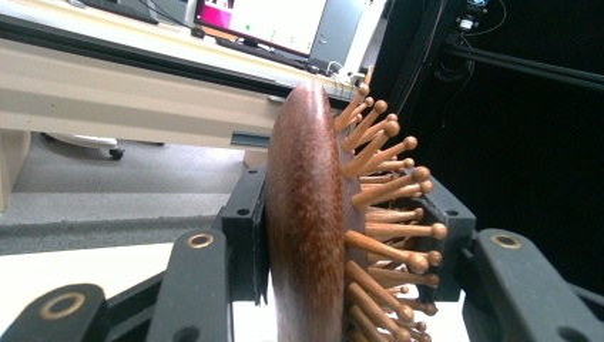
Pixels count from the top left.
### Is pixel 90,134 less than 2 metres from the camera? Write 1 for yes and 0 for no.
1

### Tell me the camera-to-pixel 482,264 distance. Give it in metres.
Approximately 0.070 metres.

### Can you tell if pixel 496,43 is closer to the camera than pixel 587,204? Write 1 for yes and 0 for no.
0

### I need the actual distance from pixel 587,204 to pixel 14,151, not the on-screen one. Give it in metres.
They're about 2.024 metres apart.

